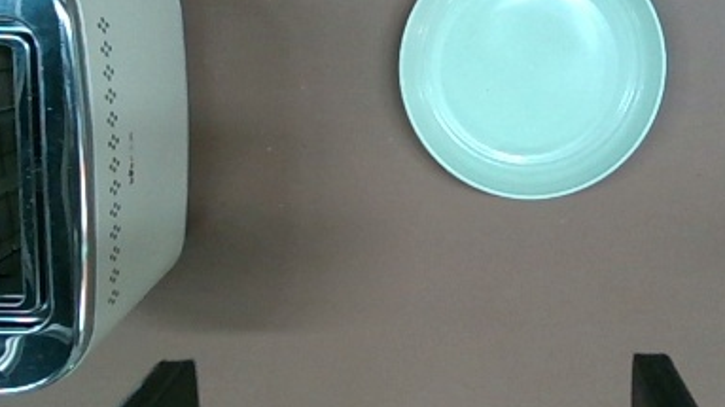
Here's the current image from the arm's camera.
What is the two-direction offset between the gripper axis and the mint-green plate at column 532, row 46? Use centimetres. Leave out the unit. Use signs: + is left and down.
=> -6.0, -6.6
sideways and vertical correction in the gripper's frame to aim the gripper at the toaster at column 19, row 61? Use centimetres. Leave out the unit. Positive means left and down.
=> 21.6, -6.2
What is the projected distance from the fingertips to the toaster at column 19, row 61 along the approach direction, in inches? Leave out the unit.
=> 8.3
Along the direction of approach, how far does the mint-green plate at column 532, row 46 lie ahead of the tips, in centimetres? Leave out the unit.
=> 40.2
